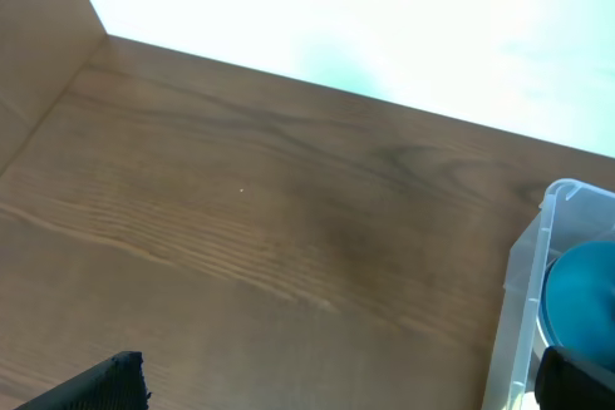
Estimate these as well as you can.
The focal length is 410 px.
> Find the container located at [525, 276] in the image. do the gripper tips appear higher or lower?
The gripper tips are lower in the image.
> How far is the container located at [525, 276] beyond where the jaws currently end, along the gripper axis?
About 11.6in along the axis.
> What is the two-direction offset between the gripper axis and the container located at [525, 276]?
To center the container located at [525, 276] on the tool axis, the gripper moves 8.1in to the right and 6.5in down.
